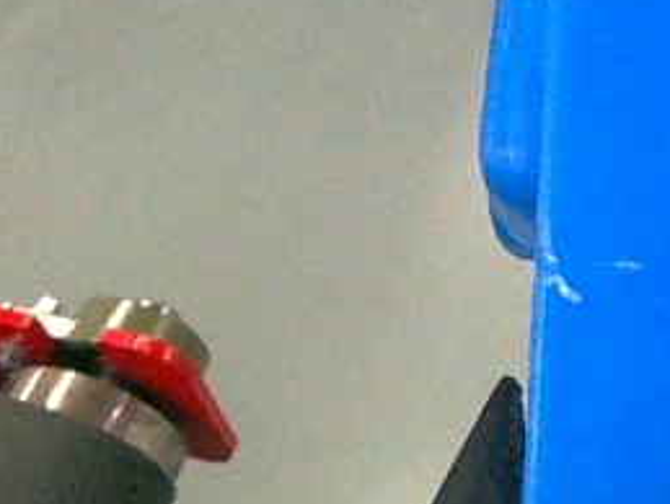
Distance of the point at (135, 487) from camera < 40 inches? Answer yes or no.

yes

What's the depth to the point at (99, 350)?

17.6 inches

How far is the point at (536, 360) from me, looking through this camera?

2.6 inches

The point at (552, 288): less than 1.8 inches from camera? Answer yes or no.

no

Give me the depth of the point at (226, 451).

17.3 inches

